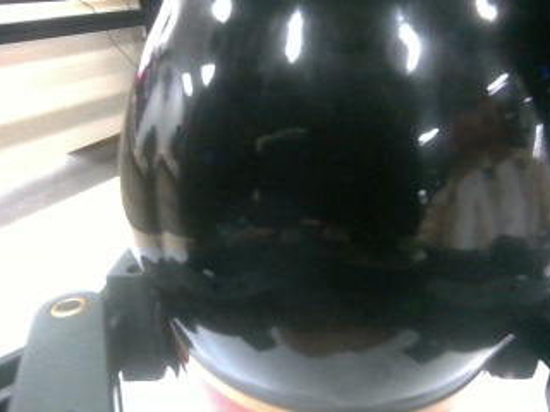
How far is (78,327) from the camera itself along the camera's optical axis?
0.212 feet

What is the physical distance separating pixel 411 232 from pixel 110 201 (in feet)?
1.214

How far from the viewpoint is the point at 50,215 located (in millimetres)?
356

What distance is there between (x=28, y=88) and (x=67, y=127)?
0.641ft

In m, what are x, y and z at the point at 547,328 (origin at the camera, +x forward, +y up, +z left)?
(0.069, -0.023, -0.052)

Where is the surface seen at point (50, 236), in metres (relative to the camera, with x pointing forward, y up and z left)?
(0.328, -0.026, 0.197)

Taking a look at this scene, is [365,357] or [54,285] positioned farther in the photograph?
[54,285]

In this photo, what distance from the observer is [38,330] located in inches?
2.52

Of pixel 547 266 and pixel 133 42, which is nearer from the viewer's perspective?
pixel 547 266

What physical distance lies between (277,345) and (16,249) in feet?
1.079

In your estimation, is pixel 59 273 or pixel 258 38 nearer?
pixel 258 38

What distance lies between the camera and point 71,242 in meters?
0.316

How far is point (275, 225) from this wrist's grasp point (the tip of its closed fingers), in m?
0.061

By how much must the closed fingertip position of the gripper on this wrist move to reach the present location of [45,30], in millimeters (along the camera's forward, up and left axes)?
(790, 435, 567)

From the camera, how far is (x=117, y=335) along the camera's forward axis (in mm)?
76

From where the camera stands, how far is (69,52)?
1348 mm

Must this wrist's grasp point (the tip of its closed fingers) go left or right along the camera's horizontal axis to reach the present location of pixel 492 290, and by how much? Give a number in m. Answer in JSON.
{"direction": "right", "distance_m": 0.023}

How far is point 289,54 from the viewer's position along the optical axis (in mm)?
48

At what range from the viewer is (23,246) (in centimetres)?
31.6

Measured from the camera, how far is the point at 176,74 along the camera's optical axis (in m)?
0.056

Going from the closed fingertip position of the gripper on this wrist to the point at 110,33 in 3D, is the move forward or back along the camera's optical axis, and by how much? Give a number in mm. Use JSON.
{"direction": "forward", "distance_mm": 1341}

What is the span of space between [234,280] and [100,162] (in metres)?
1.874

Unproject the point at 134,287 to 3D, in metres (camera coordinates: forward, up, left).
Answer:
(0.077, -0.017, 0.029)

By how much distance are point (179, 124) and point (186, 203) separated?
0.040 feet

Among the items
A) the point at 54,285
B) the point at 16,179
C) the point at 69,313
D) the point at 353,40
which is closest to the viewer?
the point at 353,40

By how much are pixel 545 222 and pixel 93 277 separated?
0.918ft

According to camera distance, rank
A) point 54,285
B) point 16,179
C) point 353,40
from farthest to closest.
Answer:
point 16,179 > point 54,285 > point 353,40
